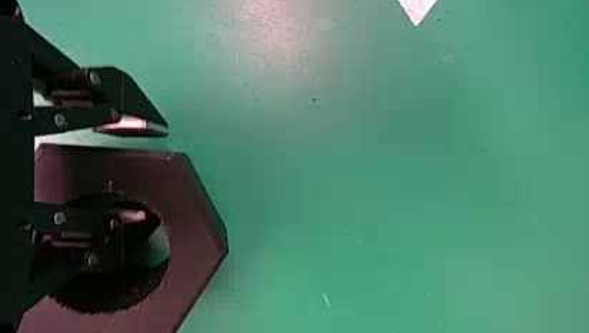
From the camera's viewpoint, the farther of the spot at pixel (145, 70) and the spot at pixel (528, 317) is the spot at pixel (528, 317).
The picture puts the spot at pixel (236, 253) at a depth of 18.5 cm.
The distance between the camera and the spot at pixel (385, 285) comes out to 20.9 cm.
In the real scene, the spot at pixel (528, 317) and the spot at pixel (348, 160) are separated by 19.7 cm, point to point.
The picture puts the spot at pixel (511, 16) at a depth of 22.4 cm.
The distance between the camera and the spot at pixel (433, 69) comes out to 21.1 cm.
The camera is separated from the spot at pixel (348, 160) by 19.9 cm.
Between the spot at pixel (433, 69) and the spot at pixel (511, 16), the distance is 7.7 cm.
